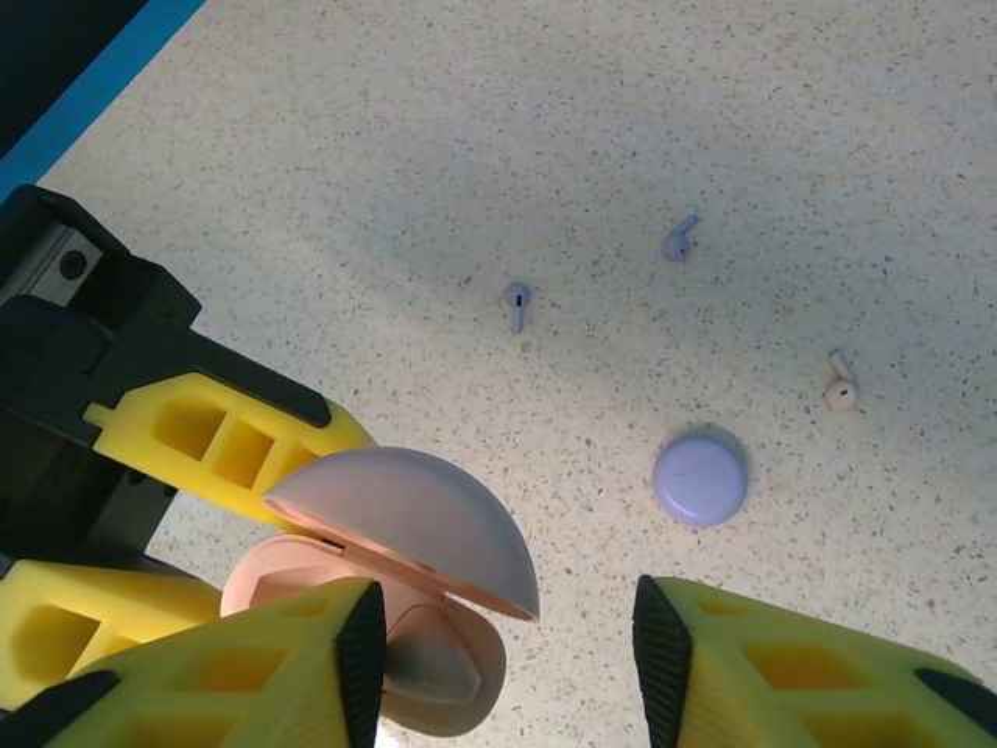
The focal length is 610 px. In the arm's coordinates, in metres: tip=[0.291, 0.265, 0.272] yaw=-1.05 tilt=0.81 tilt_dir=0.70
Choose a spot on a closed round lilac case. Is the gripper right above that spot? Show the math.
Closed round lilac case: pixel (700, 477)
Where the gripper would land: (509, 606)
Error right in the picture ~ 0.058 m
Error up in the picture ~ 0.059 m
Picture right, in the arm's axes = (cos(yaw), sin(yaw)) = (cos(-1.05), sin(-1.05)) = (0.498, -0.867)
Picture up, in the arm's axes = (-sin(yaw), cos(yaw)) = (0.867, 0.498)
Move = error right * picture right + error up * picture up = 0.058 * (0.498, -0.867) + 0.059 * (0.867, 0.498) = (0.080, -0.021) m
Goal = tip + move = (0.291, 0.265) + (0.080, -0.021) = (0.371, 0.244) m
Distance to move = sqrt(0.080**2 + (-0.021)**2) = 0.083 m
Lined up (within 0.02 m)? 0.083 >= 0.02, so no
